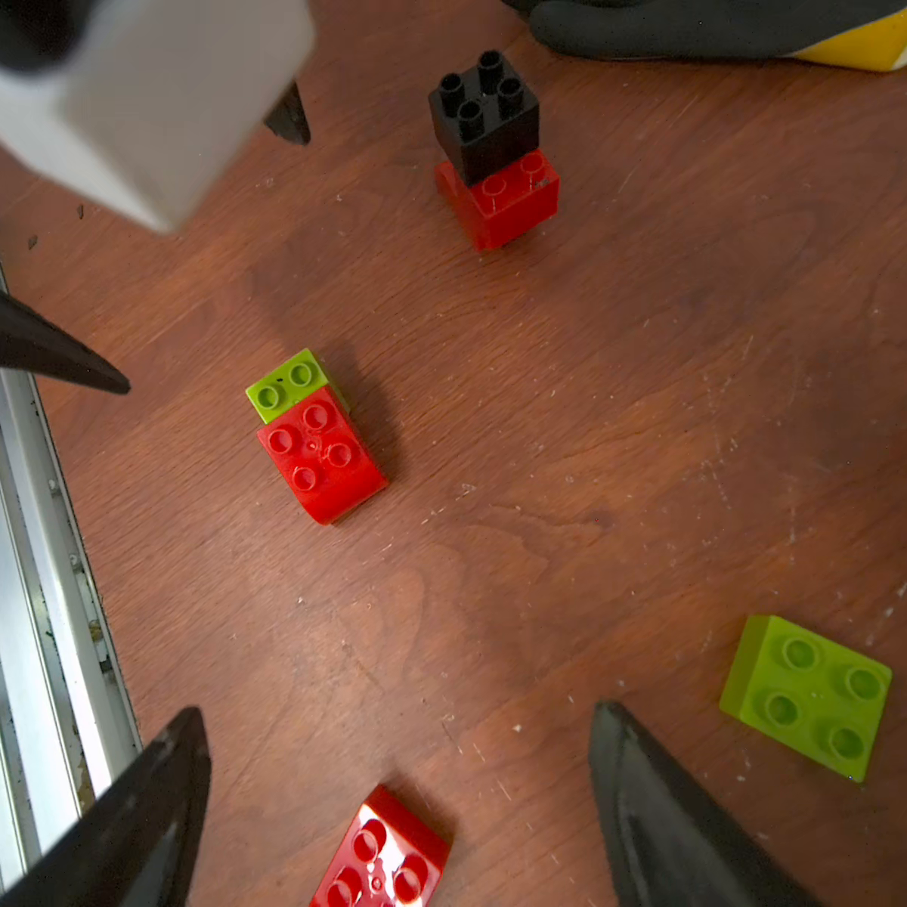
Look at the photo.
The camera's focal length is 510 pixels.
Left or right: which way must the jaws travel to line up with the loose lime brick @ (808, 694)?
Answer: right
Which direction and how far sideways to align the fingertips with the glove @ (802, 31) (centimeters)? Leave out the unit. Use signs: + is left.
Answer: -16.0
In gripper-forward terms, how far away is the loose red brick @ (385, 852) from the tips (centimeters)? Leave out the unit.
Answer: 2.9
Would the gripper still be short of the glove @ (802, 31) after advancing 40 centimetres in the direction it points? (Y/N)
Answer: N
Give me the side offset to the loose red brick @ (385, 852), measured from the fingertips. Answer in centimeters. Leave out the unit. Positive means left.
Answer: 0.7
Homework: in the wrist camera image, how far above or below the gripper axis is the glove @ (802, 31) (centimeters)? Leave out the unit. Use signs: + is up.
Answer: 13.6
Distance the end effector must still advance to come level with the loose lime brick @ (808, 694) (centimeters)? Leave out the unit.
Answer: 4.0
